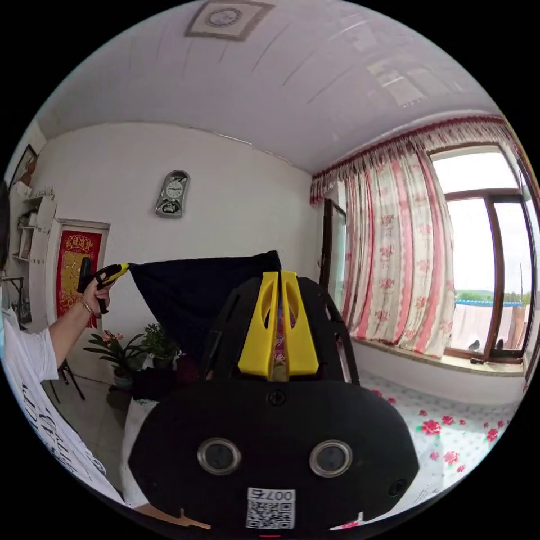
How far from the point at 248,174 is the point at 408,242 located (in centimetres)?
200.0

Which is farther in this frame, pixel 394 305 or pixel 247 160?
pixel 247 160

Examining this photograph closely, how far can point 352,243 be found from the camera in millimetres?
1739

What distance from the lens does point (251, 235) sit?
6.008 ft

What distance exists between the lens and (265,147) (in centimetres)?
181.3

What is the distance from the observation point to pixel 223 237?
1.673 m

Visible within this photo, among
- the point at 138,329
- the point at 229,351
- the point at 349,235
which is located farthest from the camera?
the point at 349,235

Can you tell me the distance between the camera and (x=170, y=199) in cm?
133.7

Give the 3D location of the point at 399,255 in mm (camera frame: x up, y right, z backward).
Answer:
(208, 1305, -1290)

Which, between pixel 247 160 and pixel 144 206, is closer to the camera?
pixel 144 206

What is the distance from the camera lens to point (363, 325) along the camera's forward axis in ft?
5.203

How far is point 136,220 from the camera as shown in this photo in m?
1.210

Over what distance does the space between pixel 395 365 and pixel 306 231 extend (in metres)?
2.042

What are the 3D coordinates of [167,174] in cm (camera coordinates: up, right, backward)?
(111.5, -114.7, -132.4)

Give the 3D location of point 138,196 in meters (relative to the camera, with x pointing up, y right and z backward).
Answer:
(0.835, -1.398, -1.191)

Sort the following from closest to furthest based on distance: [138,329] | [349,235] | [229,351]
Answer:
[229,351] → [138,329] → [349,235]

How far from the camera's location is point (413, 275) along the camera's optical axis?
116.6 cm

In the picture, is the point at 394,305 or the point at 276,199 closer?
the point at 394,305

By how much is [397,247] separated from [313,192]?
152.6 centimetres

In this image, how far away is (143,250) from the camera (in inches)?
49.96

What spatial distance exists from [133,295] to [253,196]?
5.775 ft

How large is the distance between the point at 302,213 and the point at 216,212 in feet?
4.055

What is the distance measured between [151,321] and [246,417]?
5.919ft
